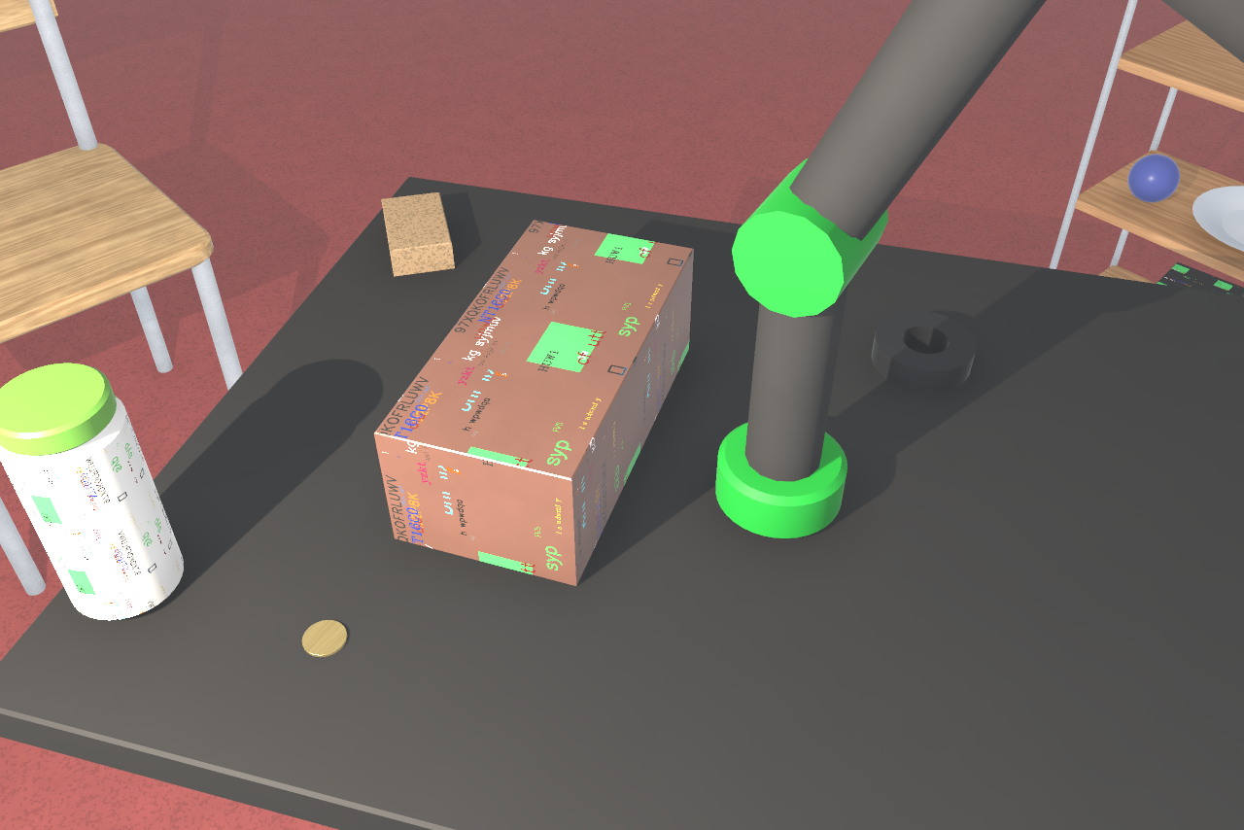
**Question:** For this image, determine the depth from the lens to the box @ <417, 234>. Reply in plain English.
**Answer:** Maybe 87.6 centimeters.

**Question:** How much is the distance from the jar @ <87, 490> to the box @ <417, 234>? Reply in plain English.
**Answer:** Estimated: 38.1 centimeters.

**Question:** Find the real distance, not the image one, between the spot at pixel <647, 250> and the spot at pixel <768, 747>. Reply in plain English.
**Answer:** About 33.7 centimeters, straight-line.

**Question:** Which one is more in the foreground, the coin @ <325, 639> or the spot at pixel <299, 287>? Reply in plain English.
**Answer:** the coin @ <325, 639>

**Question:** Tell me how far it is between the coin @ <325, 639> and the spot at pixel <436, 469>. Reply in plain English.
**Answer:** Somewhere around 11.0 centimeters.

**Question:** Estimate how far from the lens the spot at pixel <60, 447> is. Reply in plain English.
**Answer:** Looks like 53.7 centimeters.

